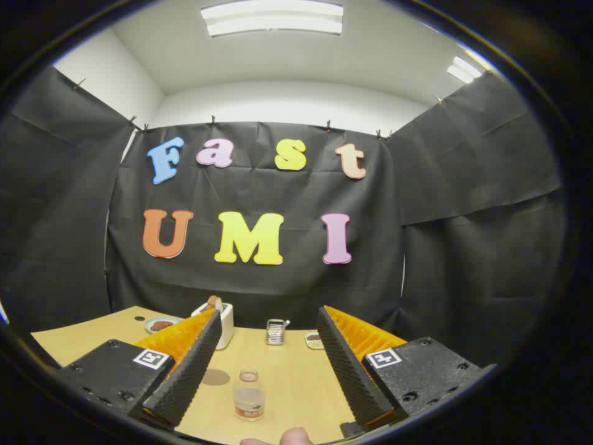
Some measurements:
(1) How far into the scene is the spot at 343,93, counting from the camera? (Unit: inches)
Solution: Roughly 69.4 in from the viewpoint.
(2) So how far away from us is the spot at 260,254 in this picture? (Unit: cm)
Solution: That's 97.5 cm.
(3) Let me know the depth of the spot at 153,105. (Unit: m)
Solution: About 1.626 m from the camera.
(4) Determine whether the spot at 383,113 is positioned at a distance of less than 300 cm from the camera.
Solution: Yes
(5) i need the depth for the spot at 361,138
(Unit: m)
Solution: The camera is 1.286 m from the spot at 361,138.
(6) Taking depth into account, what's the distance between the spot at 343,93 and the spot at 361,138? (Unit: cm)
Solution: My estimate is 106.1 cm.
